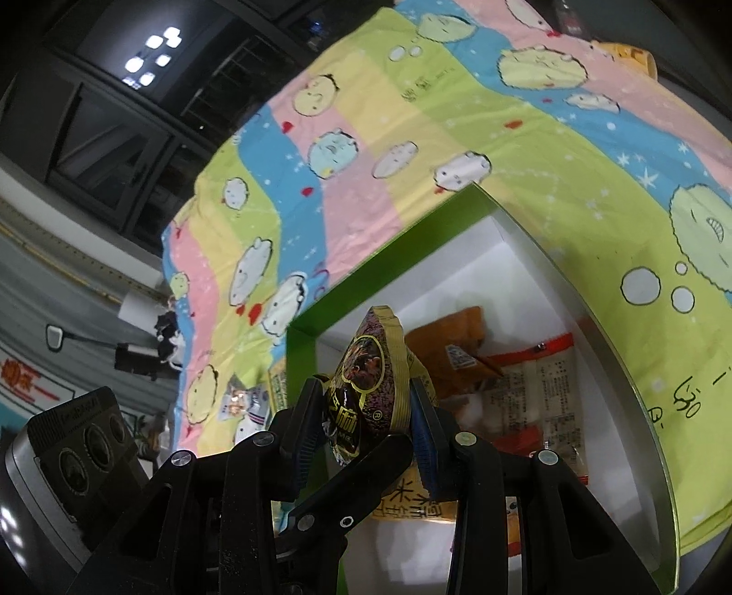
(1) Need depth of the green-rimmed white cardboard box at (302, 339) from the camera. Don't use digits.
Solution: Twenty-five centimetres.
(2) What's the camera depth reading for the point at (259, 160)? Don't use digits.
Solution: Fifty-two centimetres.
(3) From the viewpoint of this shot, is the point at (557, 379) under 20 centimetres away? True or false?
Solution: True.
